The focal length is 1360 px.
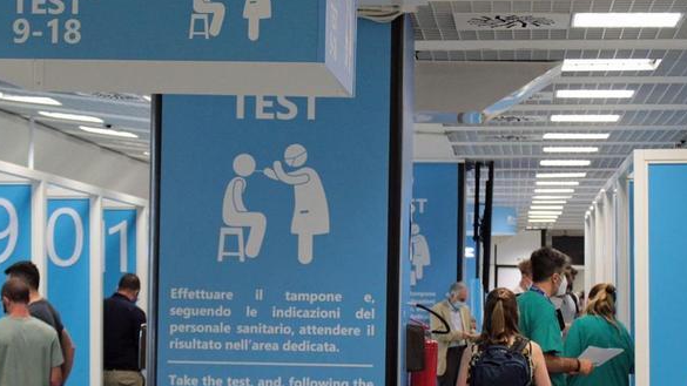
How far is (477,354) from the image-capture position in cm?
607

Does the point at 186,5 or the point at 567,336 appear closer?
the point at 186,5

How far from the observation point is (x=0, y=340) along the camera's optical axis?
23.6 ft

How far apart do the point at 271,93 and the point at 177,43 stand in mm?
504

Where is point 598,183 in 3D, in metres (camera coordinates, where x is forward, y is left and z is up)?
(20.69, -3.88, 0.14)

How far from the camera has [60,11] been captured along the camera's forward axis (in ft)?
14.7

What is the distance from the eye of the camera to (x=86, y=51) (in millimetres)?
4459

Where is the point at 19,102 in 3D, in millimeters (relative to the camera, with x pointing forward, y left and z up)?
(12720, 2995, 832)

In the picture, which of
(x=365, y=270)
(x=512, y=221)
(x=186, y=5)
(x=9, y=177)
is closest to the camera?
(x=186, y=5)

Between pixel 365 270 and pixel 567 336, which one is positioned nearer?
pixel 365 270

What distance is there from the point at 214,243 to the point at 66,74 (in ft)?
5.25

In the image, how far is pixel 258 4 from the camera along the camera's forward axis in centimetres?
439

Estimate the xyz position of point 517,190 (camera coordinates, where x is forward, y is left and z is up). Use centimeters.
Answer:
(2222, -284, 4)

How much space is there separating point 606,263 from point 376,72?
9.69 metres

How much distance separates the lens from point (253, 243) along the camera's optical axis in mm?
6025

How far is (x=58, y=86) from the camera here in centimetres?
476

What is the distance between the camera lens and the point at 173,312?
6.04 m

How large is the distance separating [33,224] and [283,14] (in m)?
4.87

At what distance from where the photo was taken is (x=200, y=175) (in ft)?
20.0

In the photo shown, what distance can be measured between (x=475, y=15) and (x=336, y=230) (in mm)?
2513

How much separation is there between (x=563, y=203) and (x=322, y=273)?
787 inches

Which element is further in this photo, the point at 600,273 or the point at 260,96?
the point at 600,273

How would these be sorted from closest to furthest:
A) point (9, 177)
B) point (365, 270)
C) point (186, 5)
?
point (186, 5), point (365, 270), point (9, 177)
